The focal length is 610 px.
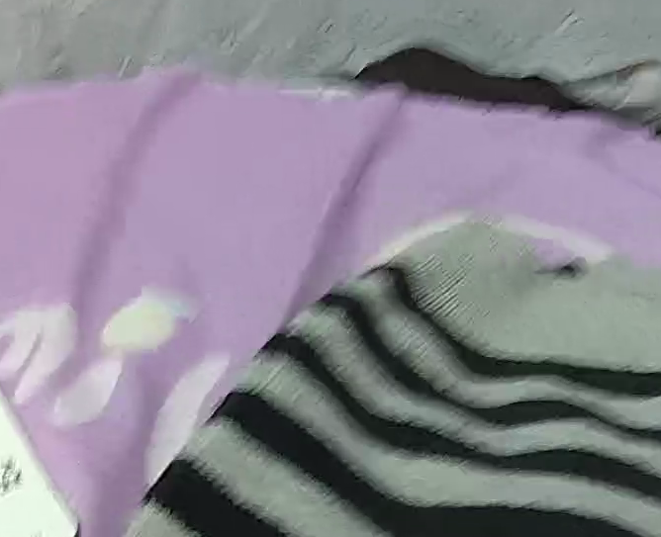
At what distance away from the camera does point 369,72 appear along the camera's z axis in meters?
0.571

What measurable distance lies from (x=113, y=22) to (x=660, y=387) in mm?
617

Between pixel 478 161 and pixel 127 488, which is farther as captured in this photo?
pixel 478 161

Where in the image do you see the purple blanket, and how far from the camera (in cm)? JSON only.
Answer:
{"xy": [113, 247], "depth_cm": 28.8}

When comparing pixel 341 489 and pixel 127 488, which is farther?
pixel 127 488

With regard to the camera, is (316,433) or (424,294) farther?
(424,294)

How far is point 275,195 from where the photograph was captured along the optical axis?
33.0 cm

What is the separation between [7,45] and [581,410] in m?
0.711

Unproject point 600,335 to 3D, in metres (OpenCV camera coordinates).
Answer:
(0.104, 0.024, 0.218)

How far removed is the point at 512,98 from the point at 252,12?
0.862 ft

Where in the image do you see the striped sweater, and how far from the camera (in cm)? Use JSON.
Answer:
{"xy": [609, 523], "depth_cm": 13.3}

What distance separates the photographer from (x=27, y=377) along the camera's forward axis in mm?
206

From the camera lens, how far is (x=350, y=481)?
5.99 inches

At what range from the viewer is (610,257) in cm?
28.7

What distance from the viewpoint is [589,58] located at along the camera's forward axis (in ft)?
1.644

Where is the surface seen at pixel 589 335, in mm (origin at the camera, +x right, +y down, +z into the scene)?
(99, 24, 218)

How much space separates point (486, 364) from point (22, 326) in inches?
7.45

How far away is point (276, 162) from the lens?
1.177ft

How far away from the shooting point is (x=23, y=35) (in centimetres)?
60.7
